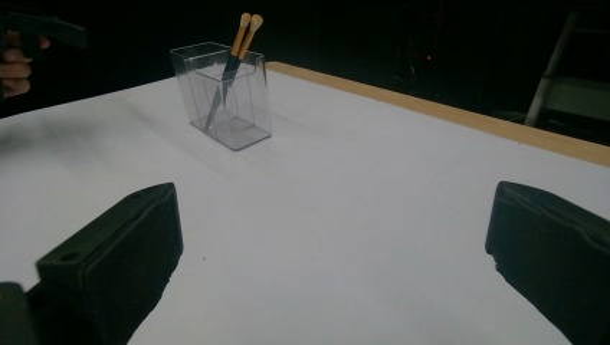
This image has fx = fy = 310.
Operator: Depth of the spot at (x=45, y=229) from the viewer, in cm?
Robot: 27.4
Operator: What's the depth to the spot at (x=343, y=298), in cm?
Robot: 20.7
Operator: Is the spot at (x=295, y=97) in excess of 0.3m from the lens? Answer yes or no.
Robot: Yes
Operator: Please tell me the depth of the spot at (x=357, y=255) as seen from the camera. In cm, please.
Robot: 23.6
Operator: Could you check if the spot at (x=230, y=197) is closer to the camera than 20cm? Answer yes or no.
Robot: No
